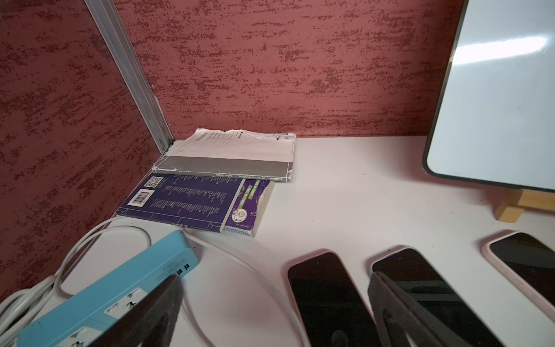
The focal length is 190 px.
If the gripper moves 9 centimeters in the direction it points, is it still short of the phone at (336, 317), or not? no
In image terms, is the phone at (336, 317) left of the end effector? no
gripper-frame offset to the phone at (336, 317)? right by 6.4 centimeters / down by 13.4 centimeters / forward by 5.7 centimeters
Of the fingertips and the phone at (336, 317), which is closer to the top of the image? the fingertips
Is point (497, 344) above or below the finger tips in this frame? below
